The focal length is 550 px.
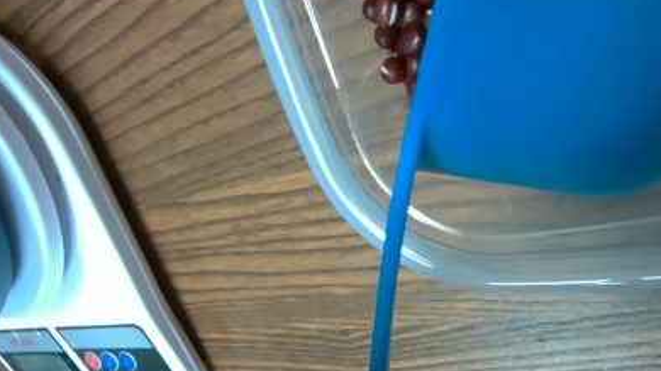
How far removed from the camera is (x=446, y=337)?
0.691 feet

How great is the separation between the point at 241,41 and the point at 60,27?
0.090m

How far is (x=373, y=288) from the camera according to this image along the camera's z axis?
0.218 metres

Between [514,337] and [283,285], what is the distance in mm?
100

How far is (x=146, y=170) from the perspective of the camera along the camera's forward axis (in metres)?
0.252

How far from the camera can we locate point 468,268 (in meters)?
0.113

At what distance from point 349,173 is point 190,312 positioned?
186 mm

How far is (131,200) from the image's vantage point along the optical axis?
0.265 meters

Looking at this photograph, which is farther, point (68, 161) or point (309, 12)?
point (68, 161)

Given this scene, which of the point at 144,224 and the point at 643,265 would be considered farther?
the point at 144,224

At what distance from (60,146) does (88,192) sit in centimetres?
2.2

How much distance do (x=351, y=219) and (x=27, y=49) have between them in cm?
20.5

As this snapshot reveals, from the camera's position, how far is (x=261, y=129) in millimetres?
215

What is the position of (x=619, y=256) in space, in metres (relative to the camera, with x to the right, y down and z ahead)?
(0.056, 0.014, 0.100)

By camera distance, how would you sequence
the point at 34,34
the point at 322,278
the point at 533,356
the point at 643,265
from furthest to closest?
the point at 34,34, the point at 322,278, the point at 533,356, the point at 643,265

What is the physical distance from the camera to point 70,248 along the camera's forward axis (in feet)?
0.845

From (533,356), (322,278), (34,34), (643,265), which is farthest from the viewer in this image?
(34,34)

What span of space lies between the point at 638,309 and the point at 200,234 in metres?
0.180

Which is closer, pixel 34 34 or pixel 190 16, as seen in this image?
pixel 190 16

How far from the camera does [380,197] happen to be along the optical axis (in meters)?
0.121

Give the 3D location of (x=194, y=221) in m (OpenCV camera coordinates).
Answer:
(-0.060, 0.016, 0.251)

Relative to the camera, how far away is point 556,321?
186 mm

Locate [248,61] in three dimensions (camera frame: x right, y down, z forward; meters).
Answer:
(-0.029, -0.044, 0.207)
